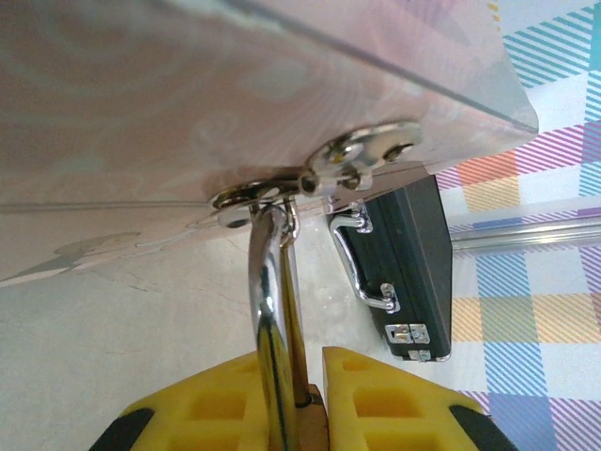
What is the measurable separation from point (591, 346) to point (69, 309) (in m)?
0.75

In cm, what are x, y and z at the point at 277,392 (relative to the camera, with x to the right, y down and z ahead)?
(-0.3, 2.6, 5.8)

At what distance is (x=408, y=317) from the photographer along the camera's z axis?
0.36 meters

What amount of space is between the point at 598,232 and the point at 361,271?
0.57 meters

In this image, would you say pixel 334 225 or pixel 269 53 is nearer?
pixel 269 53

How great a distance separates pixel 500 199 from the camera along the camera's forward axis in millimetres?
676

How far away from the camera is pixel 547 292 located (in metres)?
0.67

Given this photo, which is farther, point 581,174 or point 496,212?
point 496,212

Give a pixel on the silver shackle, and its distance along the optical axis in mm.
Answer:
(268,282), 58 mm

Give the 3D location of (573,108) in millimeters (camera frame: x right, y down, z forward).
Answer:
(379, -161, 496)

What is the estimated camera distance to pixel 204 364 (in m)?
0.19

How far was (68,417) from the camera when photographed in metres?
0.13

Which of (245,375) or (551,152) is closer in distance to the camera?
(245,375)

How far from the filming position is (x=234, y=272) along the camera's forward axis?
215 mm

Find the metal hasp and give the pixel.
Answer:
(362,154)

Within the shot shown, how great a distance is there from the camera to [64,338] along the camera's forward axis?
131 millimetres

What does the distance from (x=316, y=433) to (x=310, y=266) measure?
0.23 metres

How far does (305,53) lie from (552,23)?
0.52 m

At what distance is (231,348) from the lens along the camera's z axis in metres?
0.20
